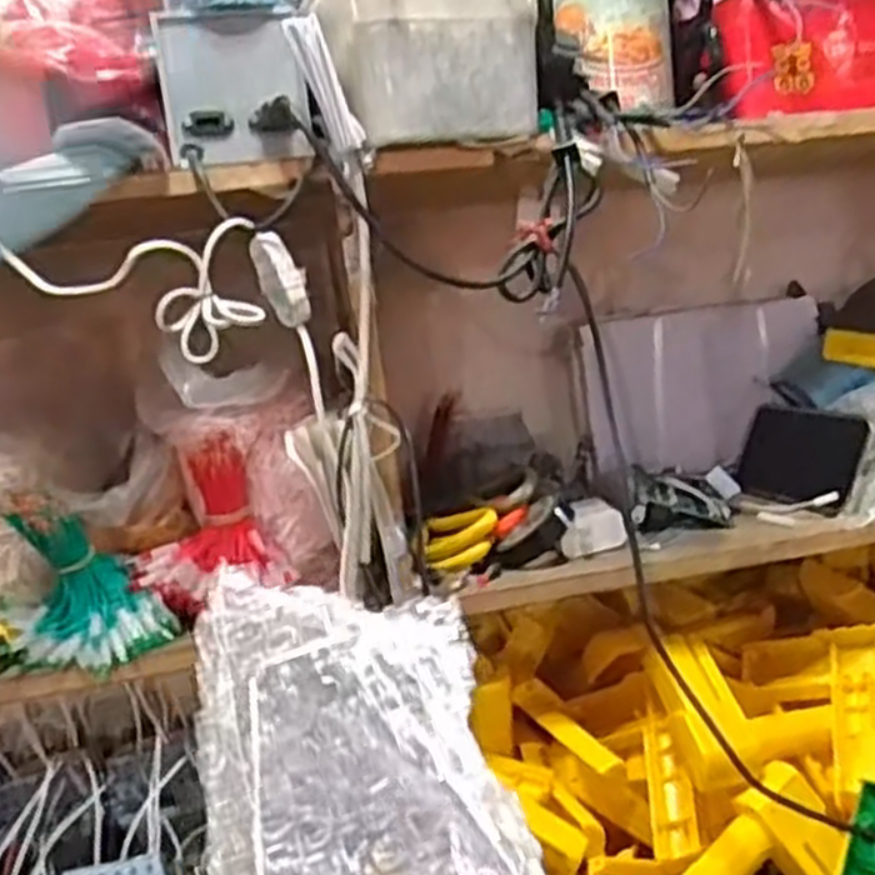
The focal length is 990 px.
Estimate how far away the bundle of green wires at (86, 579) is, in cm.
64.5
